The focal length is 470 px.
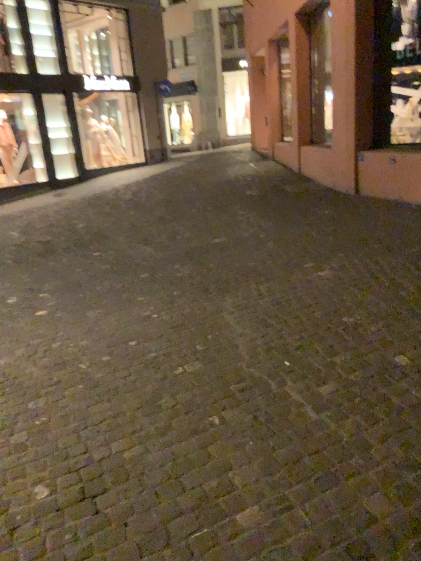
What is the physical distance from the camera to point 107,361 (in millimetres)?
3201

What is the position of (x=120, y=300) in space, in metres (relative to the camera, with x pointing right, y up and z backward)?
(-0.84, -0.25, -4.44)

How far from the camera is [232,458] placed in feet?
6.68

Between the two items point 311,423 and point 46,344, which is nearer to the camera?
point 311,423

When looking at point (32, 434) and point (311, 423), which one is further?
point (32, 434)

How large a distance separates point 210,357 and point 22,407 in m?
1.18

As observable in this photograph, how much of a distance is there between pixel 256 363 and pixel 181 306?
1.31 meters

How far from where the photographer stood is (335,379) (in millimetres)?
2521

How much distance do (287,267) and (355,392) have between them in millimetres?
2296

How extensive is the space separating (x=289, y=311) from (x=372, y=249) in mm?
1625

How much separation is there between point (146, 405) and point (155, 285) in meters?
2.24

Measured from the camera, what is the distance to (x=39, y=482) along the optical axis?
82.8 inches

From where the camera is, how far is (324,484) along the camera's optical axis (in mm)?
1799

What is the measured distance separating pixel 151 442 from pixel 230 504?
58 cm

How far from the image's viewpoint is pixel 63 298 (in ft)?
15.7

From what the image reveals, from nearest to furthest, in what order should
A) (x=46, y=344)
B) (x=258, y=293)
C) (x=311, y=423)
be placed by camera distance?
(x=311, y=423)
(x=46, y=344)
(x=258, y=293)

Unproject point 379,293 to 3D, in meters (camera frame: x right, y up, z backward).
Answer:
(1.31, -0.15, -3.60)

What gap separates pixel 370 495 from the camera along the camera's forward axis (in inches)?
67.5

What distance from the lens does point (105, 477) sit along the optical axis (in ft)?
6.72

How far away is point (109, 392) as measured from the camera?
9.12ft

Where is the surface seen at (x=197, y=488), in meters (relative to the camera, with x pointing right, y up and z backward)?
(-0.05, -0.87, -1.89)

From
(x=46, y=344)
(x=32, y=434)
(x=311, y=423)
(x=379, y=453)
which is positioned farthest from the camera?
(x=46, y=344)
